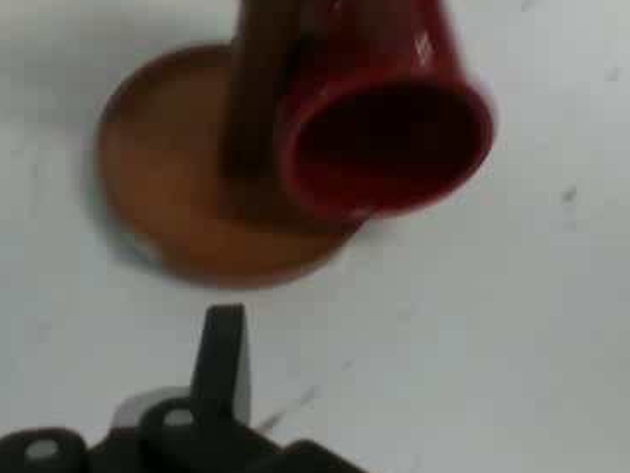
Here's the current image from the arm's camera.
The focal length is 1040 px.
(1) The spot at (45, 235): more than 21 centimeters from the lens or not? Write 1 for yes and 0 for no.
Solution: 1
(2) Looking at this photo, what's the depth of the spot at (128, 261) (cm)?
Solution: Around 49.6 centimeters.
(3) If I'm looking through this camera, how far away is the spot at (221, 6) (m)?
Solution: The spot at (221, 6) sits about 0.592 meters away.
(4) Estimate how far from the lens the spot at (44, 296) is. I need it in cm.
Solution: It's 47.9 centimeters away.
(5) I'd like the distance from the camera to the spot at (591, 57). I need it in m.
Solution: Close to 0.621 meters.
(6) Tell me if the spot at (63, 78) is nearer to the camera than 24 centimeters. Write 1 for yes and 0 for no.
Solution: 0
